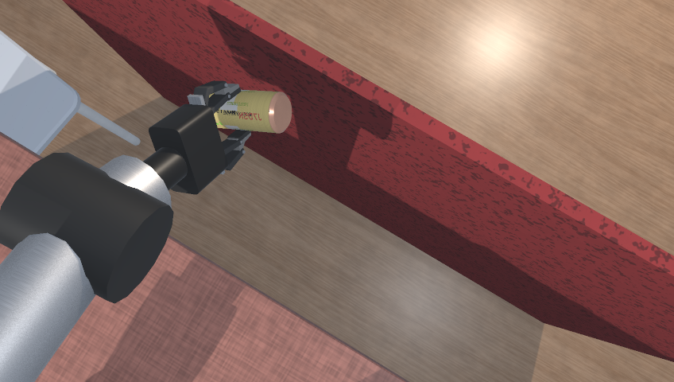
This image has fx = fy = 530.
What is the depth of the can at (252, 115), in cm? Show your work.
Real size: about 5.1 cm
Edges: (251, 130), (254, 91)
Size in the image = sqrt((254 - 251)^2 + (130 - 91)^2) = 39 px
Depth = focal length * real size / size in the image = 530 * 5.1 / 39 = 69.3 cm
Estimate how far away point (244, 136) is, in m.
0.708
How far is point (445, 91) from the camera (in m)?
1.832
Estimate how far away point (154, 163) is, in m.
0.568
